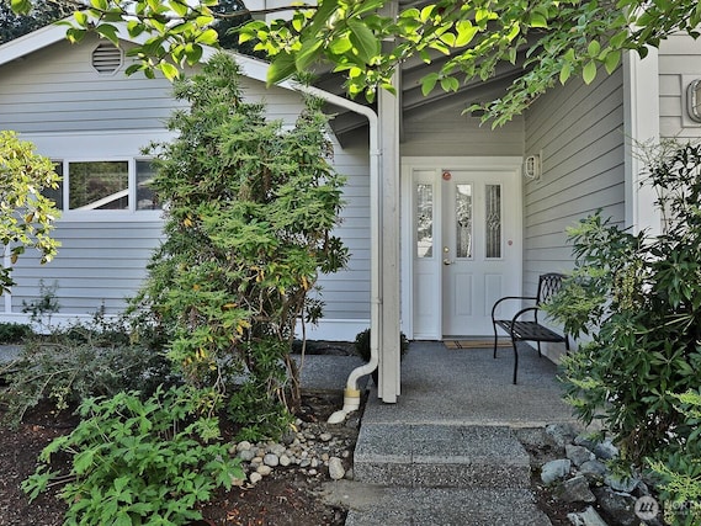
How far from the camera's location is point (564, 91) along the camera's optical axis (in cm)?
388

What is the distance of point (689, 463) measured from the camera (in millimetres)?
1191

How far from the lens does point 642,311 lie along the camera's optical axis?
1451mm

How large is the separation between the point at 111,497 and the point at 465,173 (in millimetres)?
4406

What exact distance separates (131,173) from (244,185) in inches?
137

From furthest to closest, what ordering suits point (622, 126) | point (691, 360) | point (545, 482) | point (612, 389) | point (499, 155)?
1. point (499, 155)
2. point (622, 126)
3. point (545, 482)
4. point (612, 389)
5. point (691, 360)

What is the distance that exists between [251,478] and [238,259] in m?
1.10

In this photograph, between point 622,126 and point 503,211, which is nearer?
point 622,126

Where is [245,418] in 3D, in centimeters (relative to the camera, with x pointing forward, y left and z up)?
(254, 58, -86)

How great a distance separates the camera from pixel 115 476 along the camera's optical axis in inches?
72.9

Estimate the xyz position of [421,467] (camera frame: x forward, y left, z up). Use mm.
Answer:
(2286, -359, -1027)

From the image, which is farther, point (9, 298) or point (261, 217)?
point (9, 298)

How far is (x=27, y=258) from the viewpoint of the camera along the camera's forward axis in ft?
18.1

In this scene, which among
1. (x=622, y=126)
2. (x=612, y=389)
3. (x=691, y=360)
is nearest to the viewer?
(x=691, y=360)

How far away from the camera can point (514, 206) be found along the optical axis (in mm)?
5045

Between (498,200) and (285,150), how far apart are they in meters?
3.28

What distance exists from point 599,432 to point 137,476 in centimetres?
179

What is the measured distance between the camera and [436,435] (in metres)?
2.52

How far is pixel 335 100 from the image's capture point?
3061 mm

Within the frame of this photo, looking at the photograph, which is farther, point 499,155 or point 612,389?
point 499,155

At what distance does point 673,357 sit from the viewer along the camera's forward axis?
1.33 meters

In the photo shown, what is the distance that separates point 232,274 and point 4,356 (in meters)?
3.54

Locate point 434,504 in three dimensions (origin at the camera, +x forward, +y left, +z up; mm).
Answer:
(2106, -388, -1118)
